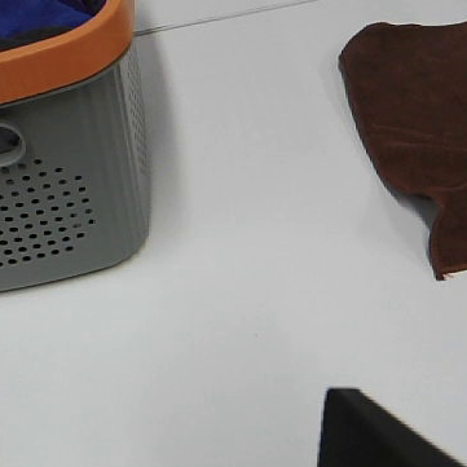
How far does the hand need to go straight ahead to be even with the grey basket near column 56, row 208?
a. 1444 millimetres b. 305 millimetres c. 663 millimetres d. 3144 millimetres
b. 305 millimetres

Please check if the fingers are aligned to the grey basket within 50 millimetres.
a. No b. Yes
a. No

